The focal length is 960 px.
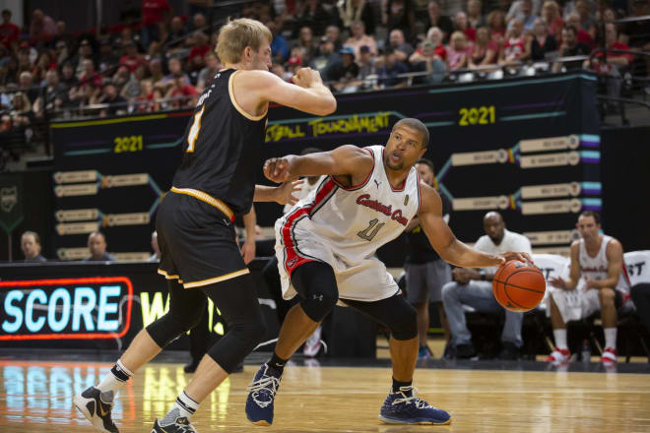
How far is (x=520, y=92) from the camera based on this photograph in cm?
1209

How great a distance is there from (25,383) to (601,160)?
750 centimetres

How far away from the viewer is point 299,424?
490 centimetres

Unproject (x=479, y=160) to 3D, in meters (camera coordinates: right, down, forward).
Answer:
(2.00, -0.72, 12.47)

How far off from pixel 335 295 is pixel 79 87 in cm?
1447

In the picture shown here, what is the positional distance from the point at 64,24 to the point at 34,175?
743 centimetres

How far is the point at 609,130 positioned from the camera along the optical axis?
11852mm

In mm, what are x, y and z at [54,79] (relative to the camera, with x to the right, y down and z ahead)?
(-5066, -2575, 18047)

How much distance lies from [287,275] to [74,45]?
16.8 m

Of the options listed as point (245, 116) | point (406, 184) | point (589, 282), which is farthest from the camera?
point (589, 282)

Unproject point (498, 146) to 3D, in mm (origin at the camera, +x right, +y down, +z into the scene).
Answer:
(2222, -900, 12312)

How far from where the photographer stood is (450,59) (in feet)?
45.2

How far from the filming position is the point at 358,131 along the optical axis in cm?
1332

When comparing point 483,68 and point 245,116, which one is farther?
point 483,68

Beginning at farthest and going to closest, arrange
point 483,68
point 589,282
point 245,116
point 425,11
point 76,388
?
point 425,11, point 483,68, point 589,282, point 76,388, point 245,116

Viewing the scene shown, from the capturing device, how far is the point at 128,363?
4.40 metres

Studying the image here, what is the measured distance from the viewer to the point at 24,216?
16281 mm

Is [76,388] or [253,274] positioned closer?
[76,388]

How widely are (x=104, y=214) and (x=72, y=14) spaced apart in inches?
434

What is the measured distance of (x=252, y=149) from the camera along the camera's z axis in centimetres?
422

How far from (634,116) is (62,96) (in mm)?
10634

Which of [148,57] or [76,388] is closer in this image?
[76,388]

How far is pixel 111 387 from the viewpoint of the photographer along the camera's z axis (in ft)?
14.4
